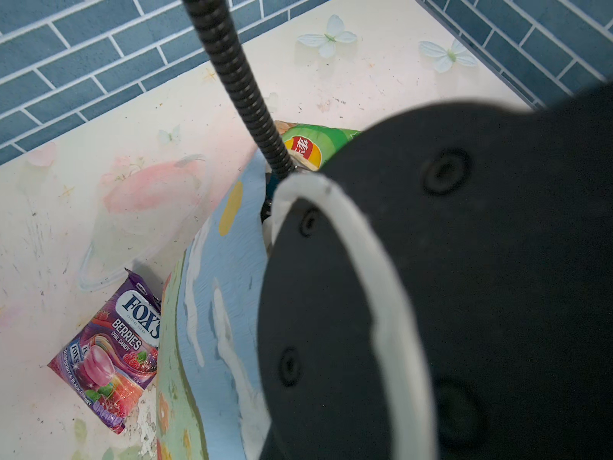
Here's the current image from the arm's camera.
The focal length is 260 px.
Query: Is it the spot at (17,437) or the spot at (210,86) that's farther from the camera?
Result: The spot at (210,86).
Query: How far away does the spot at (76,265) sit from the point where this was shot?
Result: 15.2 inches.
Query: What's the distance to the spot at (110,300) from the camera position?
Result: 13.8 inches.
